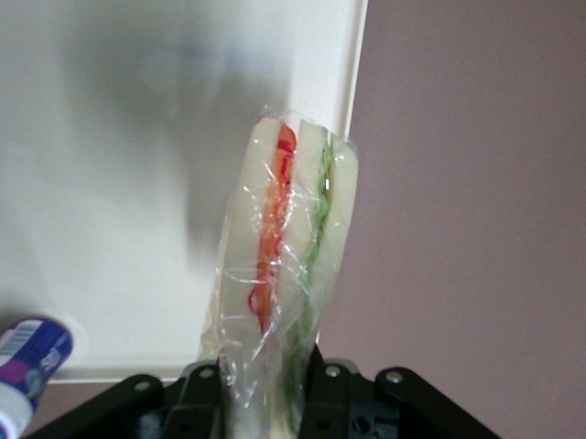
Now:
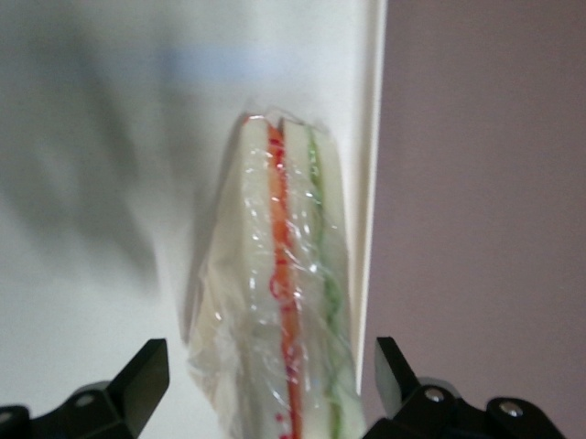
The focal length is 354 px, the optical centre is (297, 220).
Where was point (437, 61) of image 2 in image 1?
[406, 48]
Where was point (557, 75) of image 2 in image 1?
[498, 70]
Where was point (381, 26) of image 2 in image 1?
[366, 17]
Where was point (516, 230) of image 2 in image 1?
[461, 191]
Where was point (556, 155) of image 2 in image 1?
[495, 134]
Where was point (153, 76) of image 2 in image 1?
[199, 33]
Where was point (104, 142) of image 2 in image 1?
[159, 76]
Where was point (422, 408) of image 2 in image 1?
on the gripper
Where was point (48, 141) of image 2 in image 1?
[120, 70]
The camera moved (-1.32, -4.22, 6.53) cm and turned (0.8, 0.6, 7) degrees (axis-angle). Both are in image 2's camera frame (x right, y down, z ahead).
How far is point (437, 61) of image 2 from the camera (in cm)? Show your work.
Match in image 1: (406, 48)
Lens distortion: small
Without the rotation = (406, 48) rotated by (-0.8, -0.6, -7) degrees = (380, 43)
Shift in x = 380 - 437 = -57 px
Pixels from centre = 380 - 297 = 83 px
Depth = (focal length · move right - pixels from centre · move ahead) / shift = (354 · (-1.32) - 83 · 6.53) / (-57) = (-467.28 - 541.99) / (-57) = -1009.27 / (-57) = 17.7 cm
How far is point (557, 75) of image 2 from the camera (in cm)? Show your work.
Match in image 1: (498, 70)
Lens distortion: small
Without the rotation = (498, 70) rotated by (-0.8, -0.6, -7) degrees = (473, 54)
Shift in x = 473 - 557 = -84 px
Pixels from centre = 473 - 297 = 176 px
Depth = (focal length · move right - pixels from centre · move ahead) / shift = (354 · (-1.32) - 176 · 6.53) / (-84) = (-467.28 - 1149.28) / (-84) = -1616.56 / (-84) = 19.2 cm
